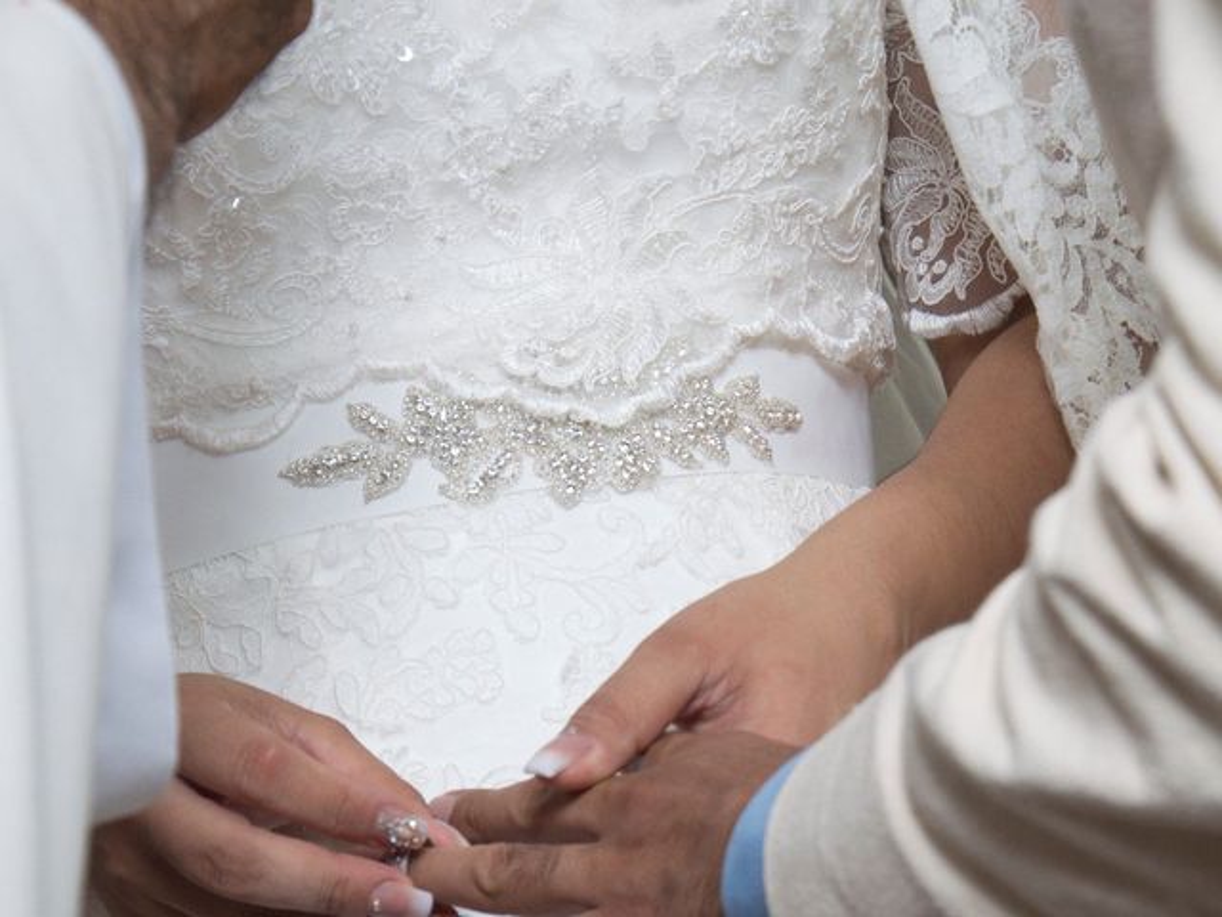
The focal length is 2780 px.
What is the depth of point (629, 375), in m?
1.05
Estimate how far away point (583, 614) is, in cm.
102.9
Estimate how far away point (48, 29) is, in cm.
71.3
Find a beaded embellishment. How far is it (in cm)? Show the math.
Location: (545, 442)
Opposite edges: (281, 472), (800, 423)
Apparent span = sqrt((800 - 281)^2 + (472 - 423)^2) = 521 px
Real span ≈ 19.6 cm
Depth = focal length * real span / apparent span = 2780 * 19.6 / 521 = 104.6 cm
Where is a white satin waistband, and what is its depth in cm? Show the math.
Location: (279, 507)
Opposite edges: (159, 501), (863, 409)
Apparent span = sqrt((863 - 159)^2 + (501 - 409)^2) = 710 px
Real span ≈ 26.9 cm
Depth = focal length * real span / apparent span = 2780 * 26.9 / 710 = 105.3 cm
